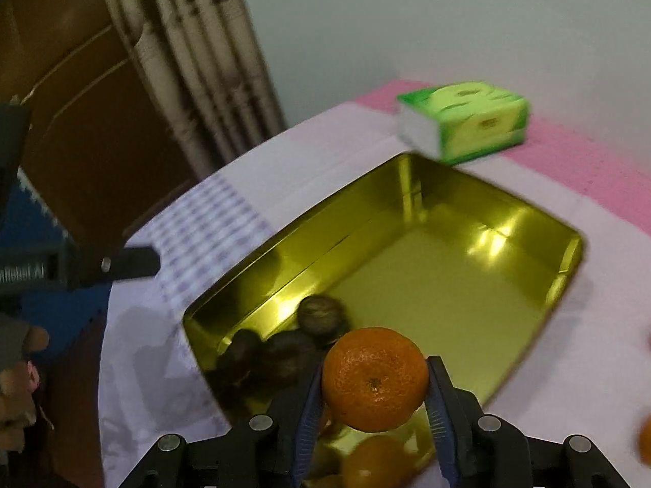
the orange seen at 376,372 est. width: 1.4 inches.
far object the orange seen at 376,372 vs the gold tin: The gold tin.
